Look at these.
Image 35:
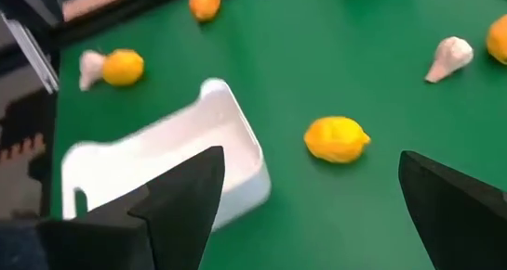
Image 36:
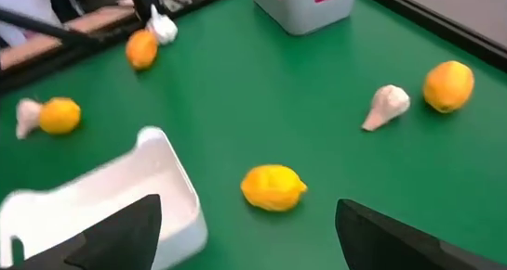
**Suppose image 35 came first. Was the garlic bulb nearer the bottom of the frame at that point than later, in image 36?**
no

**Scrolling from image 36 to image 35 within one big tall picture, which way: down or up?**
down

